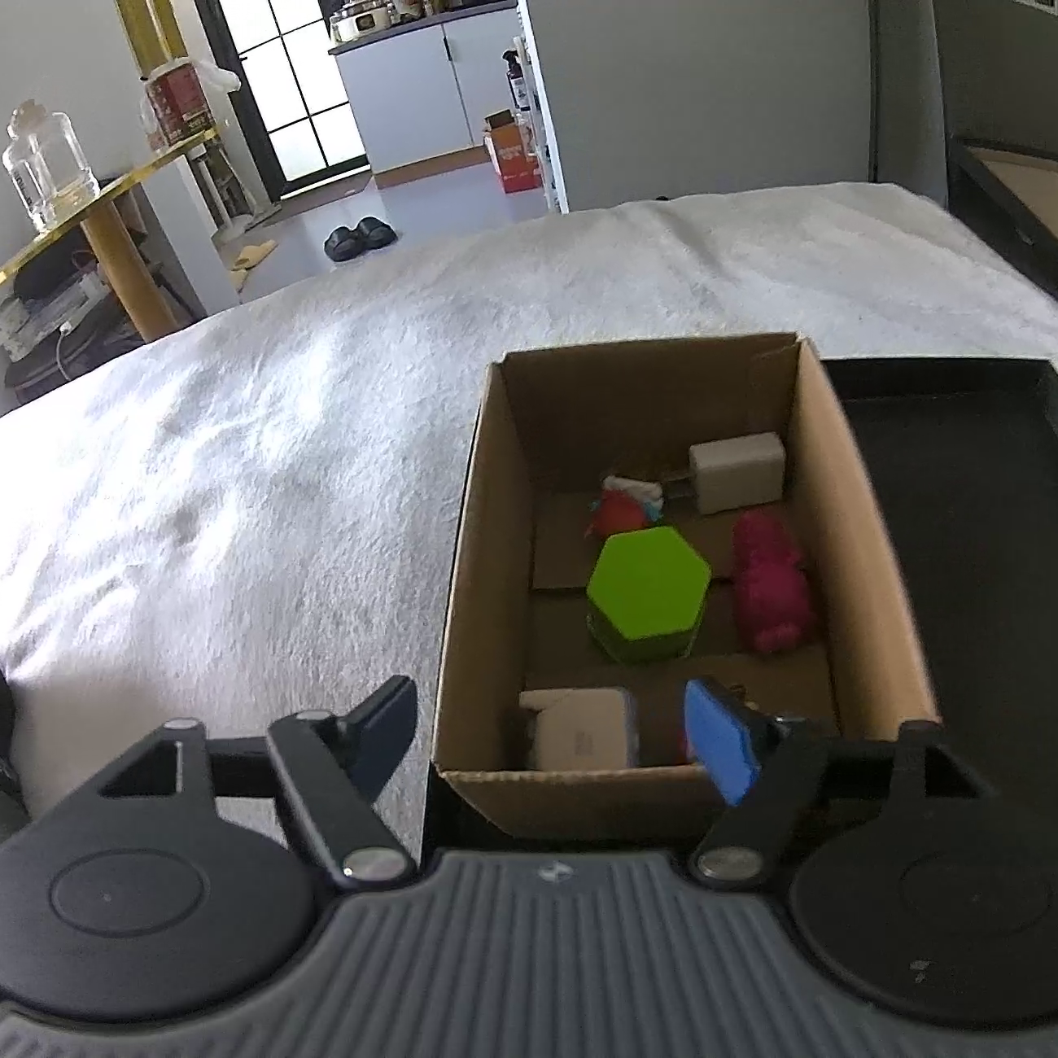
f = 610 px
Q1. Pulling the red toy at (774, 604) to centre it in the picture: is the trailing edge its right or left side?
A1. right

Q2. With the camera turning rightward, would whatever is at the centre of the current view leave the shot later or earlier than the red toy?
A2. earlier

